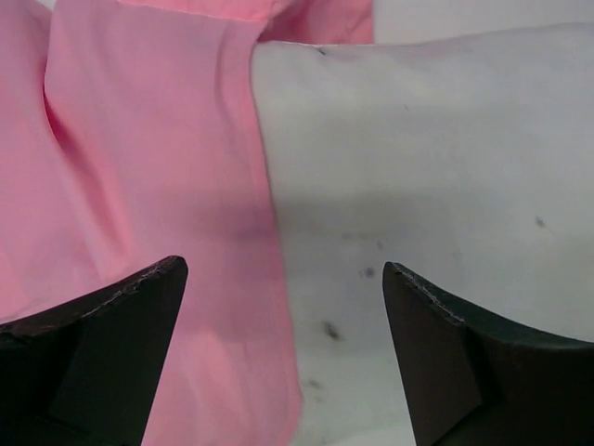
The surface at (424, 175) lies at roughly 22.6 cm from the camera.
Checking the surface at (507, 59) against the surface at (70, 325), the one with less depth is the surface at (70, 325).
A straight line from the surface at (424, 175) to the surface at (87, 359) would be 20.1 cm long.
